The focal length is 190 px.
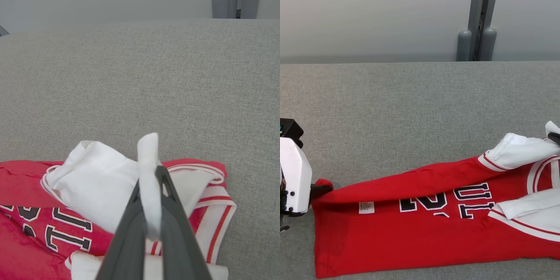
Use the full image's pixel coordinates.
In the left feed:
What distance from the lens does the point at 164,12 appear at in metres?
0.54

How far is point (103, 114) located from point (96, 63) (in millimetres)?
106

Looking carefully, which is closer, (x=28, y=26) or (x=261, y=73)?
(x=261, y=73)

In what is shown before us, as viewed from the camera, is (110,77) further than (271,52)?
Yes

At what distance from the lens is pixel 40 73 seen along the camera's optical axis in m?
0.35

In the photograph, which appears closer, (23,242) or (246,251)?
(246,251)

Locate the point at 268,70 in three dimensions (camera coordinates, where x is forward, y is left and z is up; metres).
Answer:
(0.214, -0.151, 0.082)

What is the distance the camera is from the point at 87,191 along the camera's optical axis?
11.8 centimetres

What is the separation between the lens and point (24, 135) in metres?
0.29

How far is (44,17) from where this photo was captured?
713 mm

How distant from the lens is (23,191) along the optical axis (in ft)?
0.71

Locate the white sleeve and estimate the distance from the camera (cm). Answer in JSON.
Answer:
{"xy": [98, 182], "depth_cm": 12.0}

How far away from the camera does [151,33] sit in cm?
30.5

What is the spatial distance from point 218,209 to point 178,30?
26.3 cm

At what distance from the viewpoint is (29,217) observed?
0.23 m

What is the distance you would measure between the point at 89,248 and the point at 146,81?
208 mm

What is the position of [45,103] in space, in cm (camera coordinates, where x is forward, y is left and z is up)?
(30.6, 14.7, 5.7)

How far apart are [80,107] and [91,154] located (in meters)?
0.16
